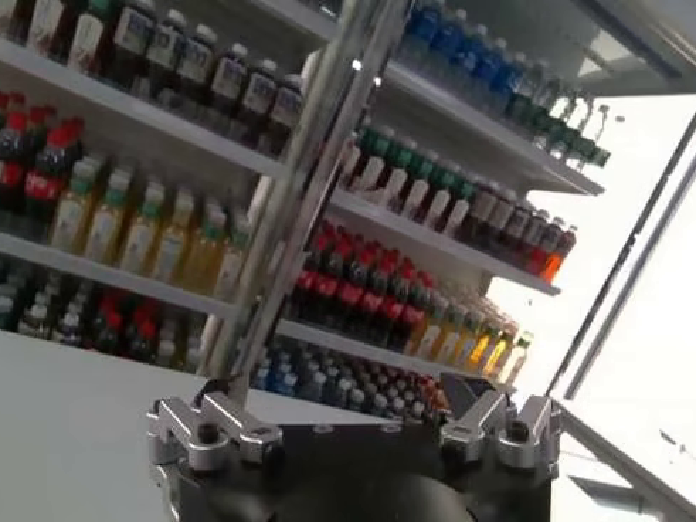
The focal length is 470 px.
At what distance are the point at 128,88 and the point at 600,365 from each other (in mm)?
2572

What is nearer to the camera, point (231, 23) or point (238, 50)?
point (238, 50)

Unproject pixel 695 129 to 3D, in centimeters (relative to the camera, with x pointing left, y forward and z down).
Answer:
(-100.2, 141.3, -37.8)

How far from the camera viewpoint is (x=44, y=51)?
89.4 centimetres

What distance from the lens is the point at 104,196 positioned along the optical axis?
99.7 cm

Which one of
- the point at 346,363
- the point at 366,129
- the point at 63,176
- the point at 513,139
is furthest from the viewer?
the point at 346,363

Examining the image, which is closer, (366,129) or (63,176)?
(63,176)

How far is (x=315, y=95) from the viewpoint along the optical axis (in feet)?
3.60

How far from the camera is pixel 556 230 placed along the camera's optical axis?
1.48m

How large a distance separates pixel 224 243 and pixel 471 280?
105.3 cm

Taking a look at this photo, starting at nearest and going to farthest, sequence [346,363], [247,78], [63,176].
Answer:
[63,176], [247,78], [346,363]

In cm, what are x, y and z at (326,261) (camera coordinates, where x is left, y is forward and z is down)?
(5.7, 121.2, 0.2)

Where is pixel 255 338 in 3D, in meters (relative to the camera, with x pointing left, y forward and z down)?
(0.211, 1.055, 0.176)

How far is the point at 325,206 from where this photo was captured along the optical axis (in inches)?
40.86

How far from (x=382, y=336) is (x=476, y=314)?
0.32m

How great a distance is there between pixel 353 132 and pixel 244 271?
0.41 m

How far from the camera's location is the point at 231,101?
1.05 m

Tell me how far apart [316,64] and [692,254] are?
240.5cm

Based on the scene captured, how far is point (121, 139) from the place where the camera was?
48.76 inches

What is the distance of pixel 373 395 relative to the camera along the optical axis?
1389mm

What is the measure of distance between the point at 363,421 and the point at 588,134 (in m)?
1.23

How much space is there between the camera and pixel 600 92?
169.4cm

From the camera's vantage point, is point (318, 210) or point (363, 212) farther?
point (363, 212)
